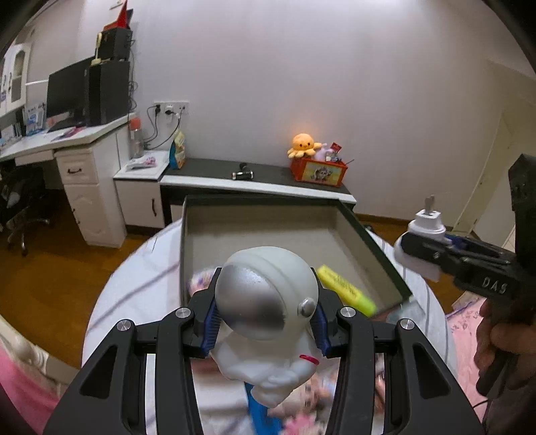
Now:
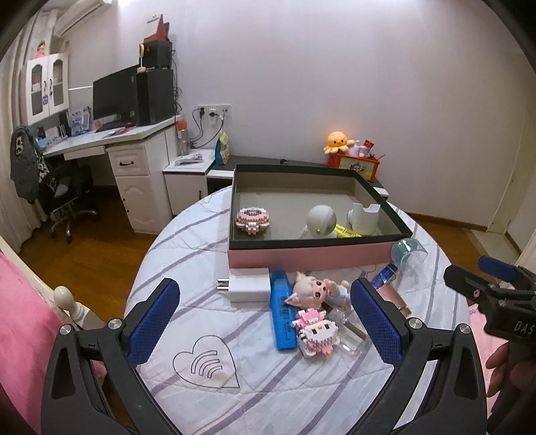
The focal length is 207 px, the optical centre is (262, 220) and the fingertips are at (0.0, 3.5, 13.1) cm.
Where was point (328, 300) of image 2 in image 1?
[319, 403]
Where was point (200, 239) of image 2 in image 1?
[144, 317]
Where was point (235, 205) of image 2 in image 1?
[186, 260]
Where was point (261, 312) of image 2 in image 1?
[239, 417]
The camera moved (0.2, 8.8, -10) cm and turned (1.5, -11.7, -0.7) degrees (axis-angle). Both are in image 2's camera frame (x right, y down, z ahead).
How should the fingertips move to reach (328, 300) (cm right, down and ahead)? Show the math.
Match in image 1: (319, 403)
Lens distortion: too large to triangulate
Estimated depth ≈ 21.9 cm
Right of the camera ≈ 7.7 cm
Down from the camera ≈ 9.4 cm
From the fingertips = (right, down, depth) - fingertips = (7.7, 9.4, 21.9) - (0.0, 3.5, 13.1) = (7.7, 5.9, 8.8) cm
Would the fingertips close on that exact spot? no
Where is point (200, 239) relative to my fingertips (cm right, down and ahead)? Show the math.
Match in image 1: (144, 317)
Lens distortion: too large to triangulate
Estimated depth ≈ 31.3 cm
Right of the camera ≈ -9.8 cm
Down from the camera ≈ 3.1 cm
From the fingertips = (right, down, depth) - fingertips = (-9.8, 3.1, 31.3) - (0.0, 3.5, 13.1) = (-9.8, -0.4, 18.2) cm
Would the fingertips close on that exact spot? no
